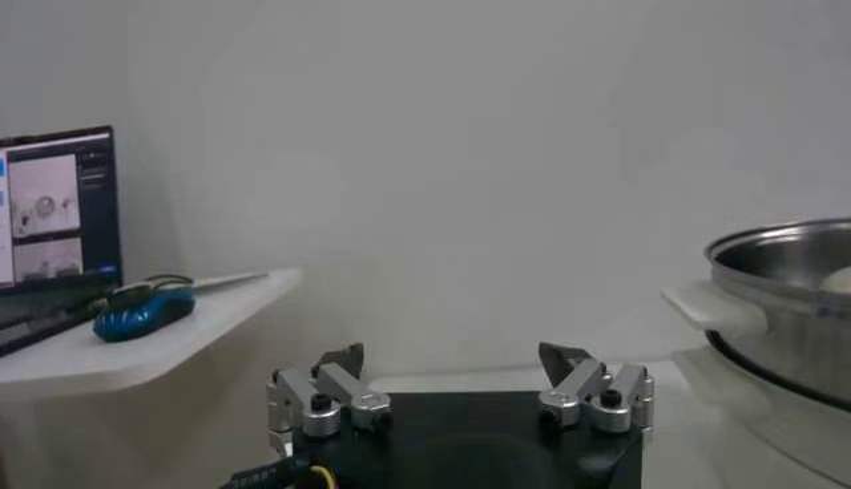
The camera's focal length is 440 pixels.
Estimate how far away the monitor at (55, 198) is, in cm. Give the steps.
Physical size ≈ 23.0 cm
Edges: (52, 135), (61, 287)
Apparent size = √((61 − 52)² + (287 − 135)²) = 152 px
Depth = focal length × physical size ÷ apparent size = 440 × 23.0 ÷ 152 = 66.6 cm
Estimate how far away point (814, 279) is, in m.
0.425
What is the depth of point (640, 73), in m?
0.601
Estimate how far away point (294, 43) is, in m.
0.666
